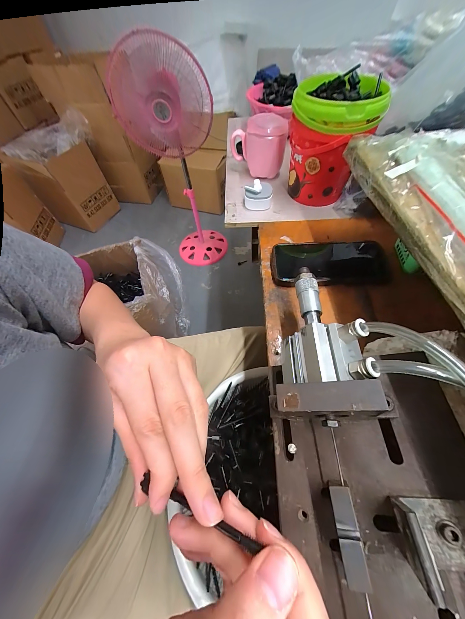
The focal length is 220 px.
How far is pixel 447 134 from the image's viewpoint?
225 mm

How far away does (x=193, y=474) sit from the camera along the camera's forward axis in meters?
0.11

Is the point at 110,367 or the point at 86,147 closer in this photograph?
the point at 110,367

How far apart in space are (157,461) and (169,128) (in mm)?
1001

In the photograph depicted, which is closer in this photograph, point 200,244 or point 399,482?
point 399,482

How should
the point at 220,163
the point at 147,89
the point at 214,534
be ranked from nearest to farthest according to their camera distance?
the point at 214,534
the point at 147,89
the point at 220,163

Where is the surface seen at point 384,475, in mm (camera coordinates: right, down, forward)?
(121, 132, 172)

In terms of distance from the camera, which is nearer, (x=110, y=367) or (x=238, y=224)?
(x=110, y=367)

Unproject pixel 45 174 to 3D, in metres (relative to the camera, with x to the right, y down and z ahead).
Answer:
(-1.102, -0.796, 1.277)

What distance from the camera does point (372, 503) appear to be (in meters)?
0.17

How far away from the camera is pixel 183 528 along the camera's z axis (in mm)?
112

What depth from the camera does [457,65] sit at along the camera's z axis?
31.3 cm

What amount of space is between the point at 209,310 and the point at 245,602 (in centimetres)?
107.4

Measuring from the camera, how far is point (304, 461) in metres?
0.20

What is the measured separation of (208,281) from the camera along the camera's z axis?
4.123ft

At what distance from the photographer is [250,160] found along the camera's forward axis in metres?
0.53

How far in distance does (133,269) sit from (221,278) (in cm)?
49.9

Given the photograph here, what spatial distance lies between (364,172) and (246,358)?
35.4 centimetres

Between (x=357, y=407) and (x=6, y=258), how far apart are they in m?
0.29

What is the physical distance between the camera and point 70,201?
1.40 meters

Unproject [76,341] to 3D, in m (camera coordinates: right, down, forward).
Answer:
(-0.188, 0.038, 0.261)

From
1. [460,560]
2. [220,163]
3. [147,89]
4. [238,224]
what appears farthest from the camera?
[220,163]

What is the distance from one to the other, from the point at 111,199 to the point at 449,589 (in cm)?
200.6
